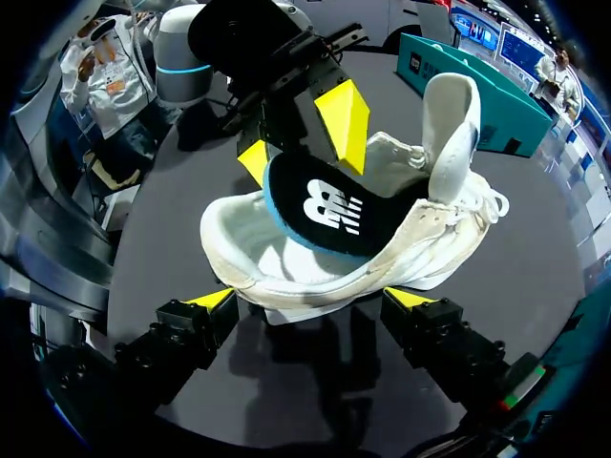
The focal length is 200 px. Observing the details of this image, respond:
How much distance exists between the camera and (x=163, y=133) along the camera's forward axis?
39.1cm

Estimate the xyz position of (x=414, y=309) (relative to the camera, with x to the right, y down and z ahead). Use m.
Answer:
(0.044, 0.038, 0.072)

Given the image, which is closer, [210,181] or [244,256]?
[244,256]

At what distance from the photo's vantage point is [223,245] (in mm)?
85

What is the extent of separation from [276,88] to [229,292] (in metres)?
0.136

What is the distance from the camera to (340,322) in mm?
165

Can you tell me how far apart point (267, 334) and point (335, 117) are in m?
0.180

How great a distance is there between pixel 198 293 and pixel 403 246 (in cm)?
20.2

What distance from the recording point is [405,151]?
4.49 inches

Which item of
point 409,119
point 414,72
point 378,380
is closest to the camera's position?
point 378,380

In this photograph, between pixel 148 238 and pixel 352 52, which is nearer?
pixel 148 238

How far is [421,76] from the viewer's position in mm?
339

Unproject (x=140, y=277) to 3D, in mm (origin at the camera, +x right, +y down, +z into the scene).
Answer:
(-229, 78, 194)

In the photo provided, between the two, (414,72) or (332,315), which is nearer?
(332,315)

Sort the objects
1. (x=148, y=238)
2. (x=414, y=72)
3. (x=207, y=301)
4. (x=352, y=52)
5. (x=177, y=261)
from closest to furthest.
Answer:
1. (x=207, y=301)
2. (x=177, y=261)
3. (x=148, y=238)
4. (x=414, y=72)
5. (x=352, y=52)

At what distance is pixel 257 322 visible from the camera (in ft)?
0.556

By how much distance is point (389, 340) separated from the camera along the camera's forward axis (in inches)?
5.98

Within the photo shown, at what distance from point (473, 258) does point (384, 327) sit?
0.137 metres

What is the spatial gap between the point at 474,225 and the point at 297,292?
0.533 ft

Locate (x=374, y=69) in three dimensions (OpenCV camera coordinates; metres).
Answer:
(0.194, -0.452, 0.461)

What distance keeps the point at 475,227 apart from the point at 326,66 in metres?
0.178

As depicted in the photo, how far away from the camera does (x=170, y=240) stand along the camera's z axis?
21.9 centimetres

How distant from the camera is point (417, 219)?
9.2 centimetres
